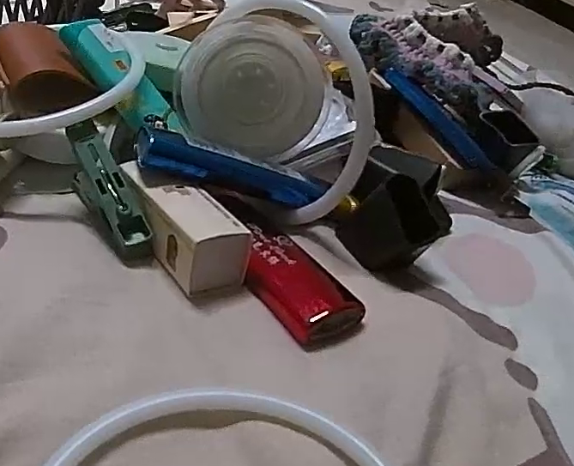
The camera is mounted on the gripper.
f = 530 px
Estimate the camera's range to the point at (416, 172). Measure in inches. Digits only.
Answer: 7.7
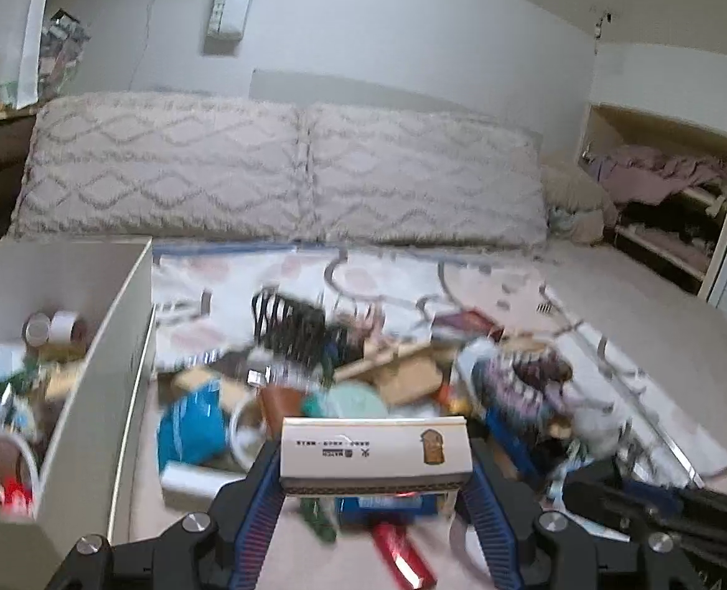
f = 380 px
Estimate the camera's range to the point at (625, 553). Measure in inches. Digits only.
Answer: 2.2
